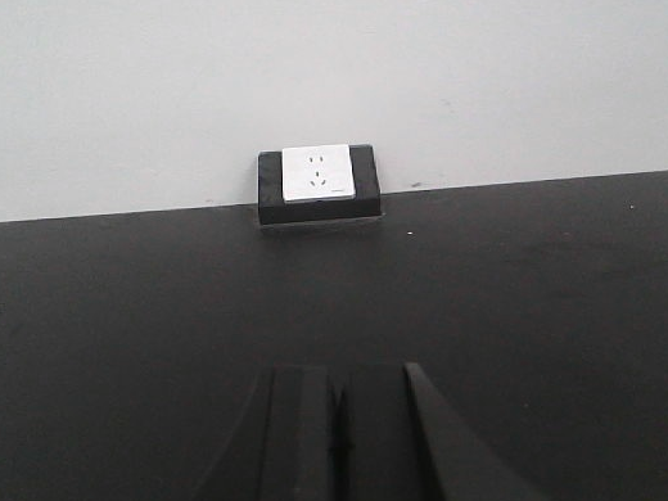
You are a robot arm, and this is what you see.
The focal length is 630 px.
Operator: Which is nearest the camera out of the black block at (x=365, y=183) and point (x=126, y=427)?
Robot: point (x=126, y=427)
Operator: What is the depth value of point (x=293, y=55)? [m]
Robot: 0.769 m
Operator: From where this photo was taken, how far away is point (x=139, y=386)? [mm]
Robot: 442 mm
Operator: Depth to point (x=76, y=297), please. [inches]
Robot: 22.8 in
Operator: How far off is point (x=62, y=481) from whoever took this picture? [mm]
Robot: 362 mm
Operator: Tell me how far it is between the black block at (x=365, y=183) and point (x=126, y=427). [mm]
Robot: 428 mm
